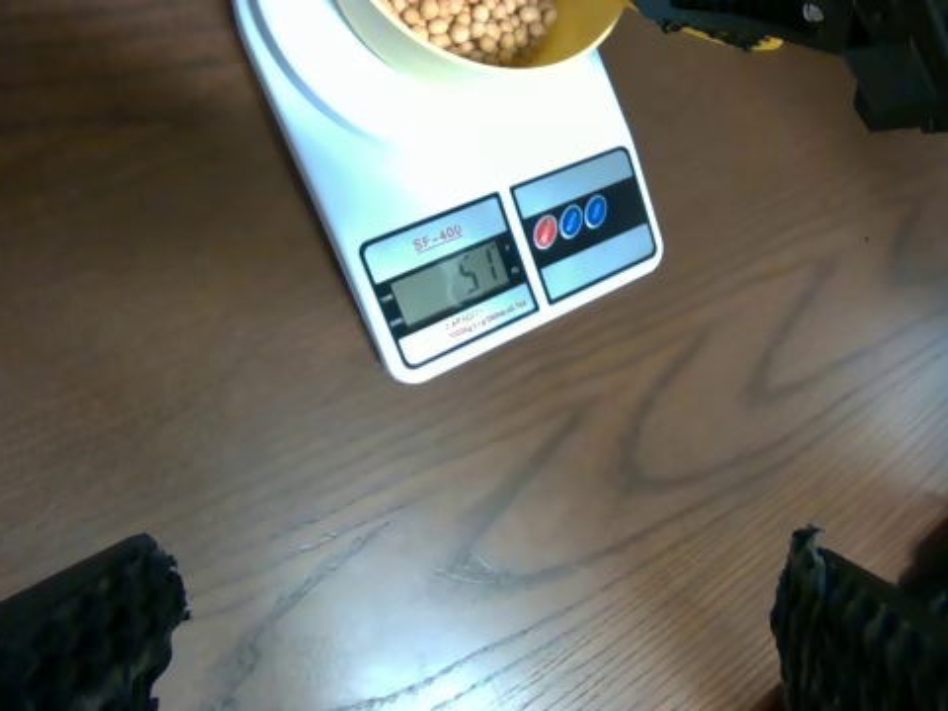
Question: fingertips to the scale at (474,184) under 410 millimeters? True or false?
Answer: True

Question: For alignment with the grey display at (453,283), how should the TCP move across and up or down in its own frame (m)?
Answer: Left: 0.013 meters, down: 0.021 meters

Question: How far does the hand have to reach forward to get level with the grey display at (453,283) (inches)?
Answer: 7.4 inches

